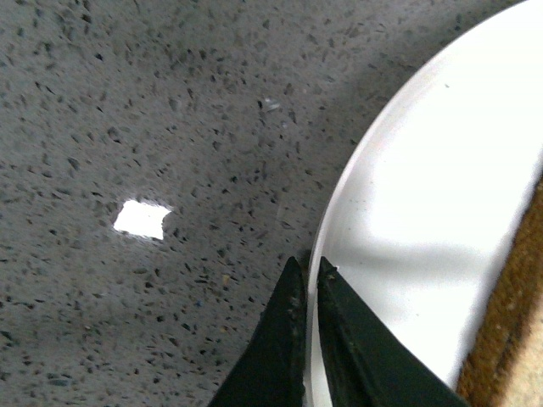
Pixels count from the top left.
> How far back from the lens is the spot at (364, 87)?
99 millimeters
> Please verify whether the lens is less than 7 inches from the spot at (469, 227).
Yes
